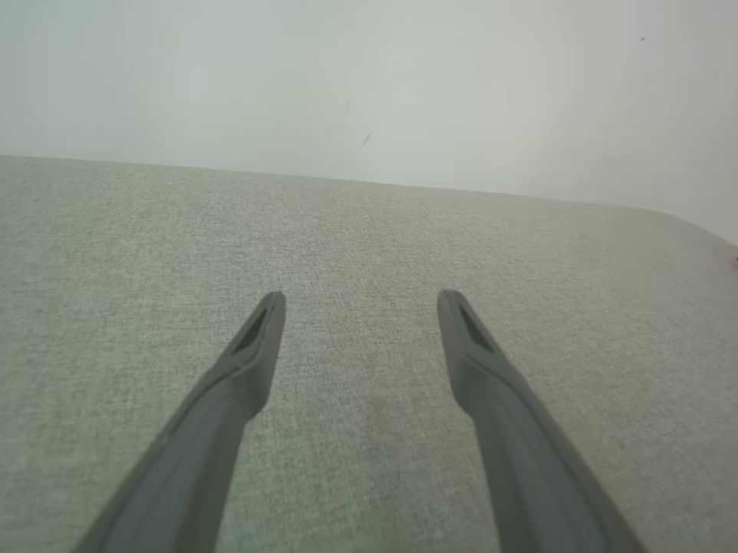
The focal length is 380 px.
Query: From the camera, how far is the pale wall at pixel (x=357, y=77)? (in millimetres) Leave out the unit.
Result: 447
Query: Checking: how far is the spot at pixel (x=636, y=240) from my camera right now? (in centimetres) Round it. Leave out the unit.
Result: 37
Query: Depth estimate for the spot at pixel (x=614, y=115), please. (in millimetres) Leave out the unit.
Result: 601
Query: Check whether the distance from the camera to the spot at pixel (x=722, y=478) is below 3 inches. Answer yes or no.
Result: no
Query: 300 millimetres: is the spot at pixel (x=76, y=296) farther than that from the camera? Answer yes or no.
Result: no
